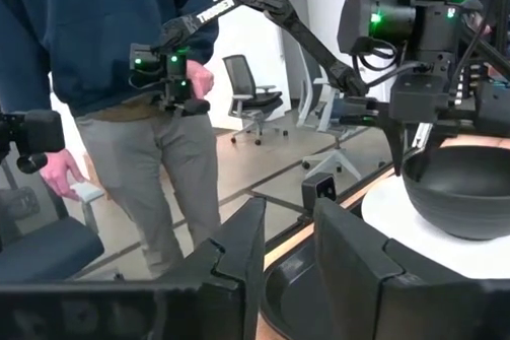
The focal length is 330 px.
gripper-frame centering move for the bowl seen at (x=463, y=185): Right by 24.4 centimeters; down by 12.2 centimeters
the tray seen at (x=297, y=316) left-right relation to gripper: Right
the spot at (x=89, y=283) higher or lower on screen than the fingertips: Lower
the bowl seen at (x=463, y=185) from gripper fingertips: 39.6 centimeters
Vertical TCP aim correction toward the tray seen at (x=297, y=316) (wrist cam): Down
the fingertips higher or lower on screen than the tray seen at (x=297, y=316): Higher
